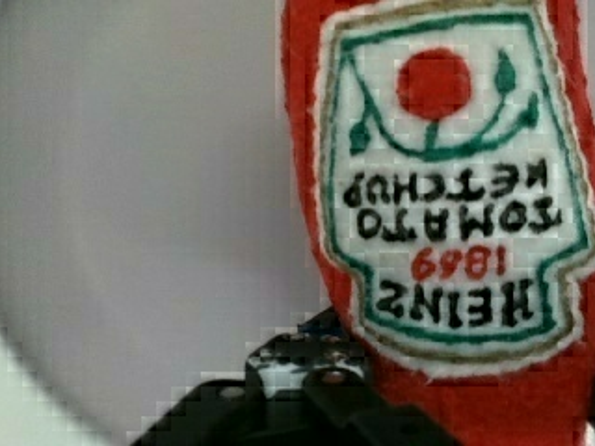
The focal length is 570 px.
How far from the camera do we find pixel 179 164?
206 mm

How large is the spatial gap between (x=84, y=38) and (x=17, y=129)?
40 millimetres

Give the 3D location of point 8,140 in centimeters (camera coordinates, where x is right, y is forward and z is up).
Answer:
(-10.1, 21.0, 2.9)

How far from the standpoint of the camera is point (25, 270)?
0.210 meters

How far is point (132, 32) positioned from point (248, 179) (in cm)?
6.5

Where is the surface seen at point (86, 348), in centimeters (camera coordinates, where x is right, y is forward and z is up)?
(-7.4, 20.9, -4.4)

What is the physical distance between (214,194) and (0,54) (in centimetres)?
9.0

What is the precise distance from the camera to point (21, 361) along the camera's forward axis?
211 millimetres

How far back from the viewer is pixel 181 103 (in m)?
0.205

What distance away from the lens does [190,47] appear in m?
0.204

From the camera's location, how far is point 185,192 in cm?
20.6

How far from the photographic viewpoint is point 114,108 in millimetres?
207

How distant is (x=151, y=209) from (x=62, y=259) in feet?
0.118

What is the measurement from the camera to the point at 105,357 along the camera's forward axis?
0.684ft

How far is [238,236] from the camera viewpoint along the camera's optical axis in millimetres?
205

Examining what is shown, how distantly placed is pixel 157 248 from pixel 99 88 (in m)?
0.060

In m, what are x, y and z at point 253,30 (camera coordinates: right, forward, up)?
(-0.015, 0.202, 0.067)

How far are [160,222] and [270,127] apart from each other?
5.1cm
